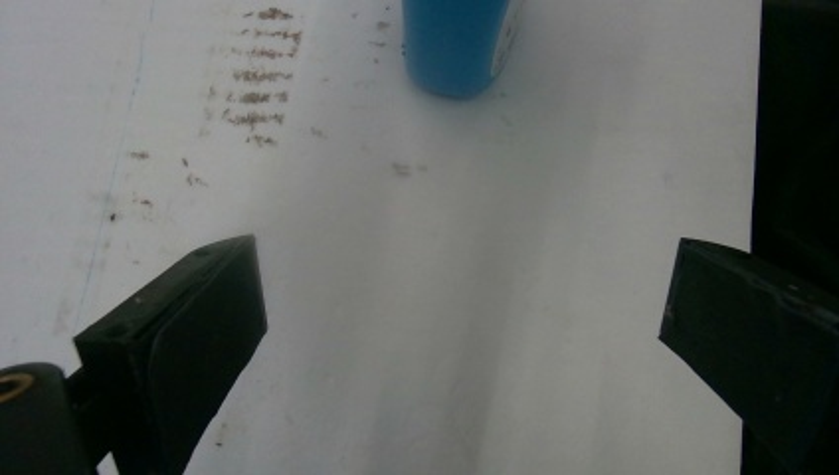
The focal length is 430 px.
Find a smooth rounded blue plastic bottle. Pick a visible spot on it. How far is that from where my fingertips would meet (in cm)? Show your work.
Where the fingertips would meet: at (456, 266), depth ≈ 11.4 cm
Smooth rounded blue plastic bottle: at (458, 30), depth ≈ 15.7 cm
Ahead = object depth - fingertip depth = 15.7 - 11.4 = 4.3 cm
Right of the fingertips ≈ 0.4 cm
Down from the fingertips ≈ -8.3 cm
Total distance = sqrt(ahead^2 + right^2 + down^2) = sqrt(4.3^2 + 0.4^2 + (-8.3)^2) = 9.4 cm
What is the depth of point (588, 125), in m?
0.203
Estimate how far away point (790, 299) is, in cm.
6.3
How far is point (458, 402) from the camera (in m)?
0.186
